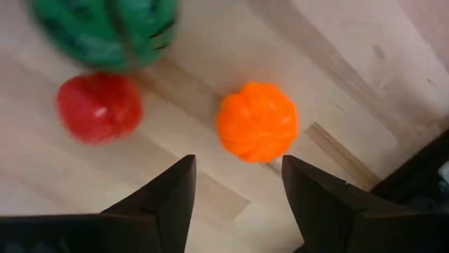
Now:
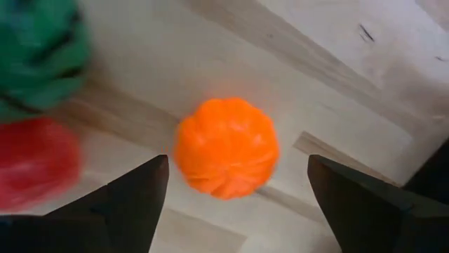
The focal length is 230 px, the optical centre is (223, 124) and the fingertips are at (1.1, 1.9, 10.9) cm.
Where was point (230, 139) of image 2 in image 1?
[266, 115]
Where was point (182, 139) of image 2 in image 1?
[226, 109]
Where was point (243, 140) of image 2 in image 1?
[275, 118]
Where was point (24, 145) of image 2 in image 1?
[114, 93]
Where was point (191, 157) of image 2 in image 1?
[233, 123]
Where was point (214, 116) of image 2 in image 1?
[256, 95]
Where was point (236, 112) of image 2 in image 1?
[272, 95]
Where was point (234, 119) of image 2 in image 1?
[271, 100]
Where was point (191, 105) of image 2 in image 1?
[232, 85]
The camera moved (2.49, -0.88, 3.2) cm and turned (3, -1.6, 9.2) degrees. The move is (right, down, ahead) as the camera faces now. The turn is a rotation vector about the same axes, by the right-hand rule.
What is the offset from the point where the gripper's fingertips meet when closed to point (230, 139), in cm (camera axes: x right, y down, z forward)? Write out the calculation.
Same point in image 1: (266, 115)
Lens distortion: small
Without the rotation = (266, 115) rotated by (-3, 1.6, -9.2) degrees = (272, 120)
Parallax in x = 272 - 230 = 42 px
Pixels from centre = 272 - 223 = 49 px
Depth = (focal length * move right - pixels from centre * move ahead) / parallax = (230 * 2.49 - 49 * 3.2) / 42 = (572.7 - 156.8) / 42 = 415.9 / 42 = 9.9 cm
Right of the camera = (x - centre x) * depth / focal length = (230 - 223) * 9.9 / 230 = 0.3 cm
Down from the camera = (y - centre y) * depth / focal length = (139 - 124) * 9.9 / 230 = 0.6 cm
Offset = (right, down, depth) - fingertips = (0.3, 0.6, 9.9) - (1.1, 1.9, 10.9) = (-0.8, -1.3, -1.0) cm
Would closing now pinch that exact spot? maybe
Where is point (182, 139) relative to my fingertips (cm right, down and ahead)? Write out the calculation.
Same point in image 1: (226, 109)
Lens distortion: small
Without the rotation = (226, 109) rotated by (-3, 1.6, -9.2) degrees = (231, 120)
Parallax in x = 231 - 182 = 49 px
Pixels from centre = 231 - 223 = 8 px
Depth = (focal length * move right - pixels from centre * move ahead) / parallax = (230 * 2.49 - 8 * 3.2) / 49 = (572.7 - 25.6) / 49 = 547.1 / 49 = 11.2 cm
Right of the camera = (x - centre x) * depth / focal length = (182 - 223) * 11.2 / 230 = -2.0 cm
Down from the camera = (y - centre y) * depth / focal length = (139 - 124) * 11.2 / 230 = 0.7 cm
Offset = (right, down, depth) - fingertips = (-2.0, 0.7, 11.2) - (1.1, 1.9, 10.9) = (-3.1, -1.2, 0.3) cm
Would closing now pinch that exact spot? maybe
